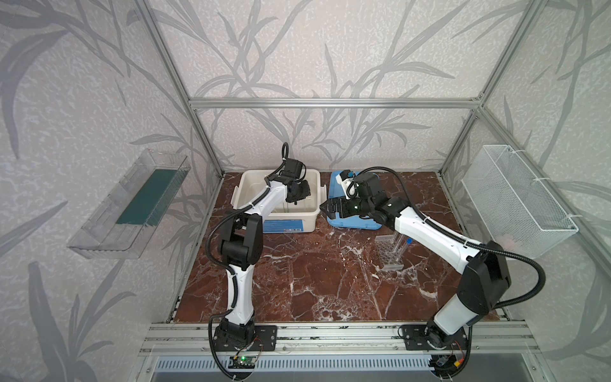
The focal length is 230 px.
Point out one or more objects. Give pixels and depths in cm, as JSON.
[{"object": "clear acrylic test tube rack", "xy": [385, 245], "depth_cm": 94.0}]
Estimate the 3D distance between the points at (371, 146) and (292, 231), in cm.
57.3
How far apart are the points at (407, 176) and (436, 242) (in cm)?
76.7
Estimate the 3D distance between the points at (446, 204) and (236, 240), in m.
0.968
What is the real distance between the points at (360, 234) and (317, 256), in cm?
21.0
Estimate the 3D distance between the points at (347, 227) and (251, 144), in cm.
61.3
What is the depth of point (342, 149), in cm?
118.2
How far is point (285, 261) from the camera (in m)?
0.922
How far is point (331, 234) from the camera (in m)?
1.003
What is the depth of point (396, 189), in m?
1.173
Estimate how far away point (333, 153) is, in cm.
120.4
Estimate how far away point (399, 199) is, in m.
0.615
